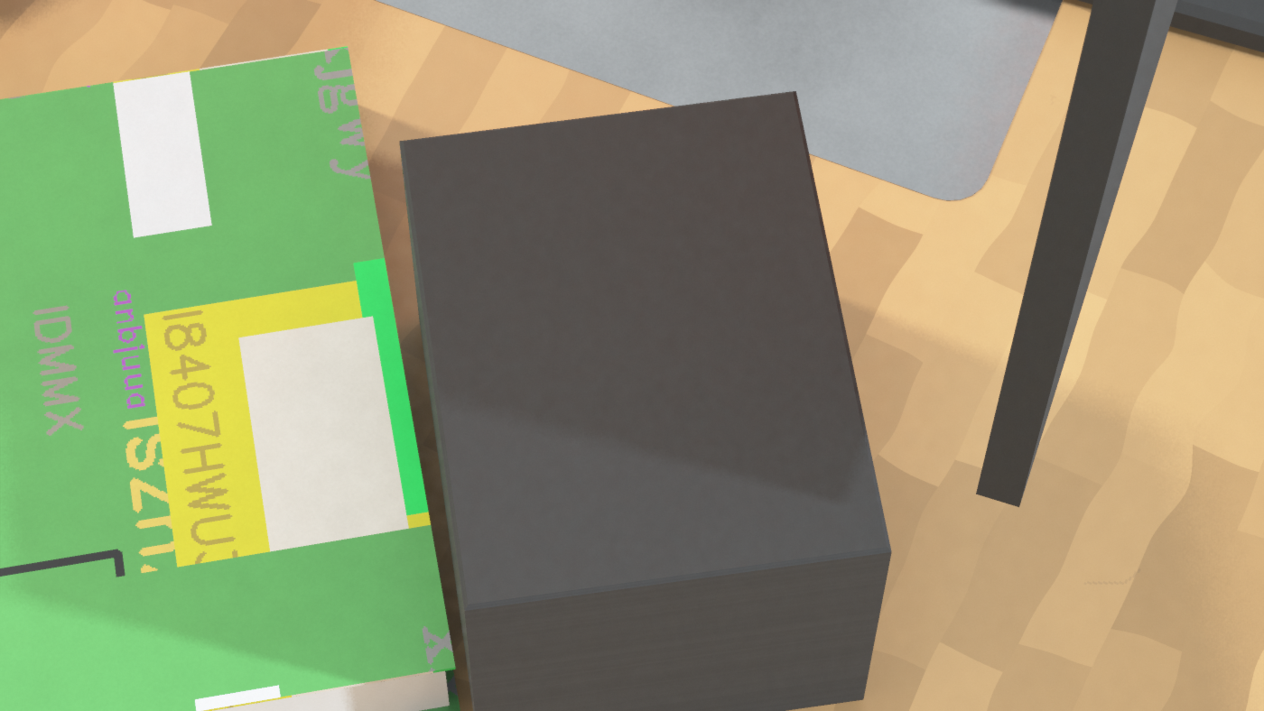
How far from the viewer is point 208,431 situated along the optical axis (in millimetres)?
649

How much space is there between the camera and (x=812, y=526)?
58.5 cm

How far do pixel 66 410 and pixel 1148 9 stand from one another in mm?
295

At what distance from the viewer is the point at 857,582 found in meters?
0.594

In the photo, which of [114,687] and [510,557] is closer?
[510,557]

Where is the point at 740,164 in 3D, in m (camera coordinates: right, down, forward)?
(0.021, -0.037, 0.620)

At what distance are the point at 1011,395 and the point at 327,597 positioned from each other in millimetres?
163

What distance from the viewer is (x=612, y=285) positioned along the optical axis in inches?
23.93

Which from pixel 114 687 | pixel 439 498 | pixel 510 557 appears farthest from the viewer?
pixel 439 498

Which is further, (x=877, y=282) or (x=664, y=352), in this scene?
(x=877, y=282)

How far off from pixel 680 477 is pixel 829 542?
0.030 meters

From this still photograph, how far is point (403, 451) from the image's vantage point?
0.647 m

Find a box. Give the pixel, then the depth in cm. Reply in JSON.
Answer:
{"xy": [645, 412], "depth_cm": 59.5}

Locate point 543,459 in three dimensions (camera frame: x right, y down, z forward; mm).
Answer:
(-16, 19, 591)

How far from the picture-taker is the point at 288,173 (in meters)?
0.677

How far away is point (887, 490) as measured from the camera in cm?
67.1

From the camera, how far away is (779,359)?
23.65 inches

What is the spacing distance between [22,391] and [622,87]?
15.3 centimetres
